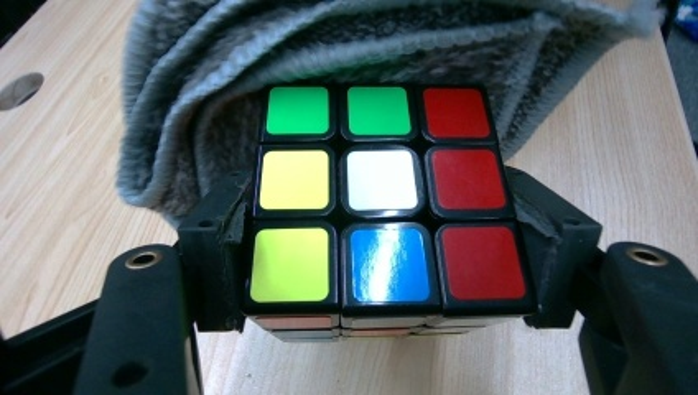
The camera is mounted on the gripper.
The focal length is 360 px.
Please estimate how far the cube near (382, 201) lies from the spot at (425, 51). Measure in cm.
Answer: About 5.0 cm
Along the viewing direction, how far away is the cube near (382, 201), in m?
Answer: About 0.084 m
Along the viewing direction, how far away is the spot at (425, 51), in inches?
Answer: About 4.1 in
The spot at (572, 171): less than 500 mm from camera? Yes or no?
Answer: Yes
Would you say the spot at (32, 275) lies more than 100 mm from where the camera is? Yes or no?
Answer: Yes
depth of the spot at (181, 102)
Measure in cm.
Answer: About 10.1 cm
